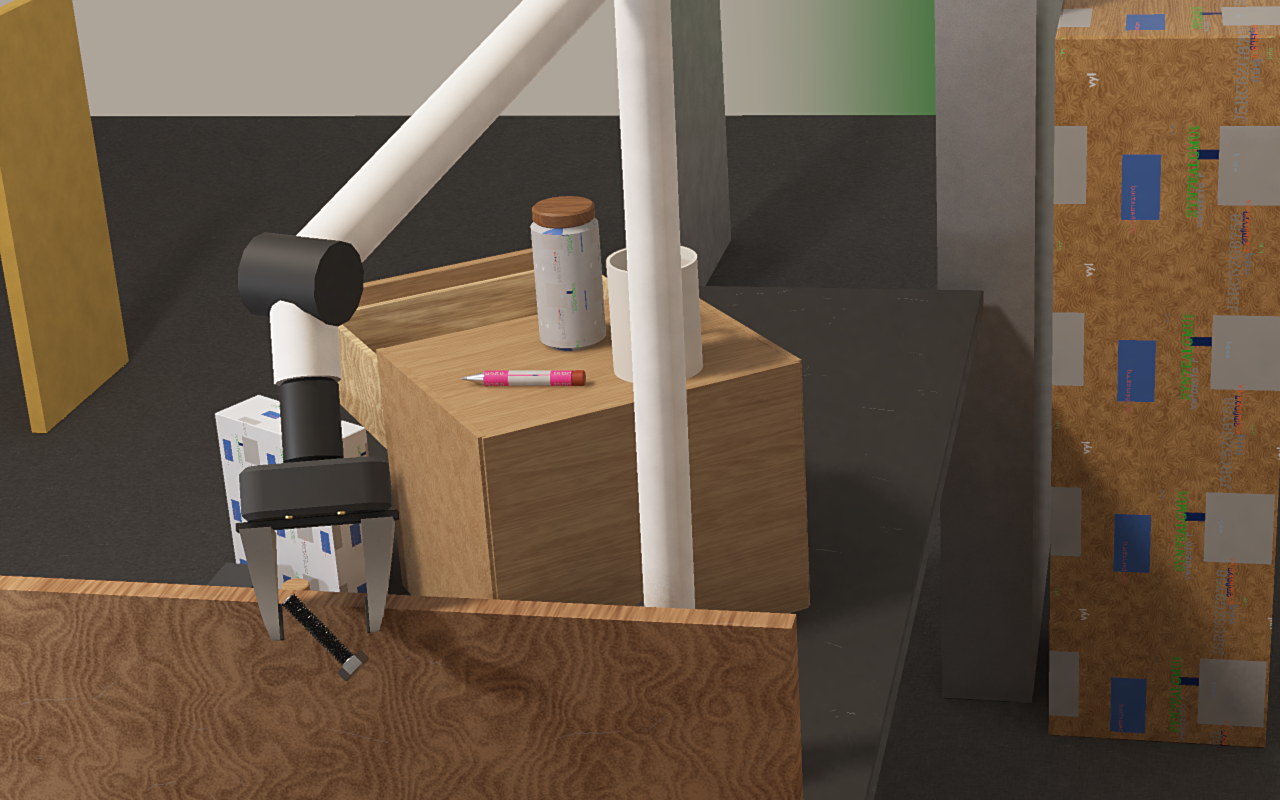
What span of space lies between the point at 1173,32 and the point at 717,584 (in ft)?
3.624

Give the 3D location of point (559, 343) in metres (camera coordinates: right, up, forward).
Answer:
(-0.080, 0.056, 2.230)

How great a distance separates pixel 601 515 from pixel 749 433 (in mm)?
168

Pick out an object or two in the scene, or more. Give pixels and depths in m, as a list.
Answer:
- marker (529, 378): 2.149 m

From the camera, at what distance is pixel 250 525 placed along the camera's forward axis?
1481 millimetres

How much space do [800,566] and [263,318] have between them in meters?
3.118

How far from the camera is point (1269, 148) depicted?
9.467 feet

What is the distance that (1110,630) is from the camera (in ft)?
10.477

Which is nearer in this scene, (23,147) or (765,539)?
(765,539)

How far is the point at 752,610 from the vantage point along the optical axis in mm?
2243

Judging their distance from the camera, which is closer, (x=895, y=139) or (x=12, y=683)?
(x=12, y=683)

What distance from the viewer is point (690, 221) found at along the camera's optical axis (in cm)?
500.4

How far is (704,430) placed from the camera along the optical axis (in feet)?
7.051

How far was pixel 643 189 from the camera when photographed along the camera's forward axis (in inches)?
70.29

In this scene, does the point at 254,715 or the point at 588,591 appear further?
the point at 588,591

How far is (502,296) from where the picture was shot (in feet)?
8.405

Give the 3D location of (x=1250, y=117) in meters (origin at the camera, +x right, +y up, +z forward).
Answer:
(0.780, 0.361, 2.876)

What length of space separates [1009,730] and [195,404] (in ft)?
6.841
